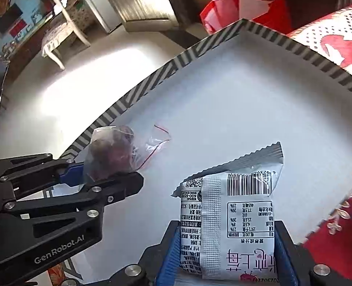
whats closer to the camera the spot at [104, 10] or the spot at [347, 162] the spot at [347, 162]
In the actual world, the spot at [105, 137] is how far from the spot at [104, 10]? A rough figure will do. 2575 mm
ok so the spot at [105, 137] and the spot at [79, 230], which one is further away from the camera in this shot the spot at [105, 137]
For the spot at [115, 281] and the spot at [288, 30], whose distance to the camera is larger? the spot at [288, 30]
